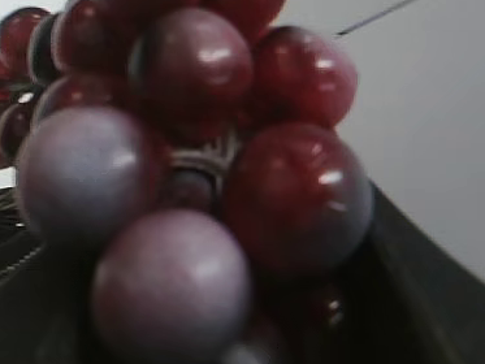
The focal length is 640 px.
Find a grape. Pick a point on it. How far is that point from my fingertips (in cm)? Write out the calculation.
Where the fingertips would meet: at (234, 225), depth ≈ 12.1 cm
Grape: at (169, 294), depth ≈ 7.6 cm
Forward = object depth − fingertip depth = 7.6 − 12.1 = -4.5 cm
Right of the fingertips ≈ -0.7 cm
Down from the fingertips ≈ -0.1 cm
Straight-line distance = √(forward² + right² + down²) = √((-4.5)² + (-0.7)² + (-0.1)²) = 4.6 cm
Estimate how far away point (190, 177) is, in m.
0.097
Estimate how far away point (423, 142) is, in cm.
53.7
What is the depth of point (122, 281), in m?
0.078
